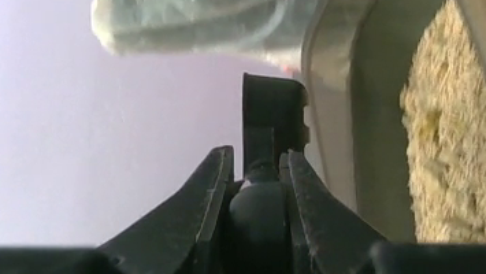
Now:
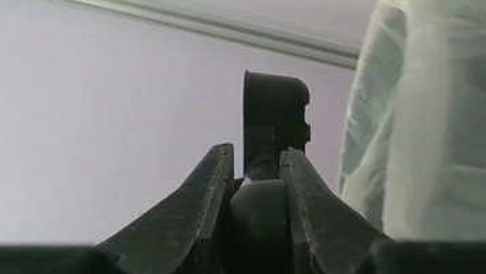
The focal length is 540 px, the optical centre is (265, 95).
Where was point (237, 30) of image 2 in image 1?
out of view
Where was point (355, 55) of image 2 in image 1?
out of view
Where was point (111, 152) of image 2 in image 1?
out of view
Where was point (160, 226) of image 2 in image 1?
on the gripper
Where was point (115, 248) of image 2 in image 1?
on the gripper
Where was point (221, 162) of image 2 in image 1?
on the gripper
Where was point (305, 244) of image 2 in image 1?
on the gripper
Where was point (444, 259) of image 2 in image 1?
on the gripper
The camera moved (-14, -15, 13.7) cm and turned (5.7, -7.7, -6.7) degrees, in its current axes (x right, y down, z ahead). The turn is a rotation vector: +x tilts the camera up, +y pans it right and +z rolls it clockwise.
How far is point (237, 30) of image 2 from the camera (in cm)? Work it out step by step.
Match in image 1: out of view, so can't triangulate
Depth by eye ≈ 88.1 cm
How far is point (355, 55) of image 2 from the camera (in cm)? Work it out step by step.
Match in image 1: out of view, so can't triangulate
Depth by eye ≈ 88.8 cm
